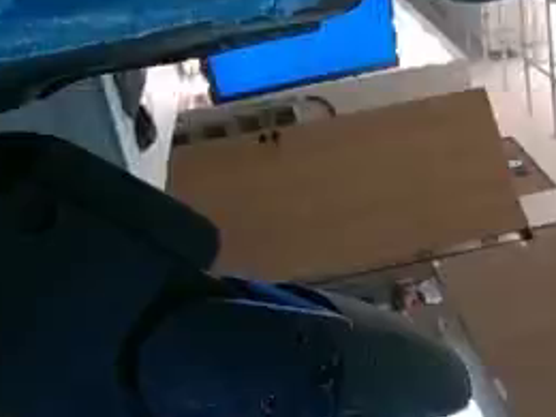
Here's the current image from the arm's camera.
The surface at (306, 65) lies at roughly 1.43 metres from the camera.
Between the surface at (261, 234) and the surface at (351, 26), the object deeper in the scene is the surface at (261, 234).
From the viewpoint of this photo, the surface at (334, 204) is 3.37 metres away.
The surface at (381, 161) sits 3.45 metres from the camera.
